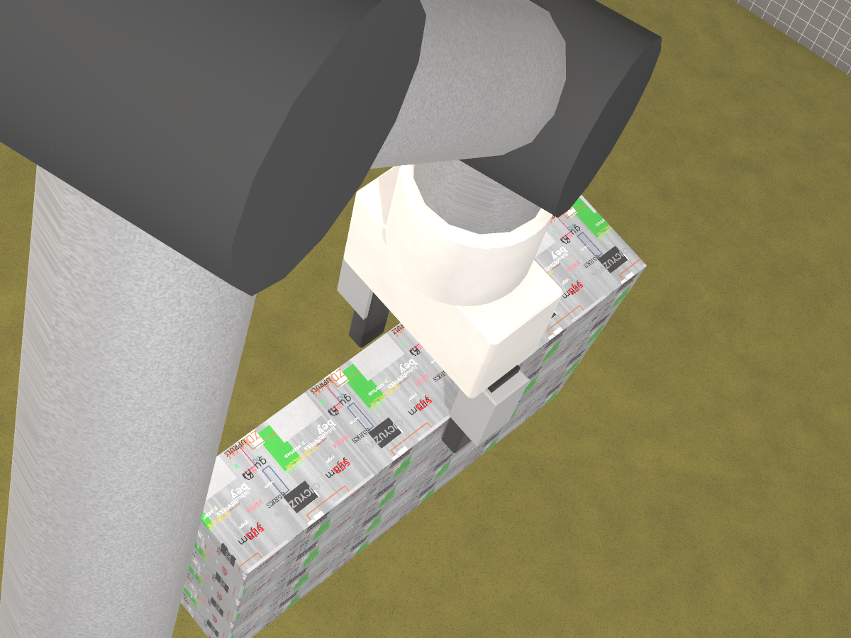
[INFO] the box at (375, 445) distance from the point at (362, 488): 0.02 metres
[INFO] the box at (375, 445) z-depth: 0.78 metres
[INFO] closest between the point at (415, 526) and the point at (471, 253): the point at (471, 253)
[INFO] the point at (605, 211) vs the point at (362, 488) nearer camera: the point at (362, 488)
[INFO] distance from camera to the point at (833, 469): 2.48 metres
[INFO] lens-to-point at (459, 16) distance: 0.43 metres
[INFO] real distance the point at (415, 526) to the point at (833, 469): 0.72 metres
[INFO] depth at the point at (778, 401): 2.54 metres
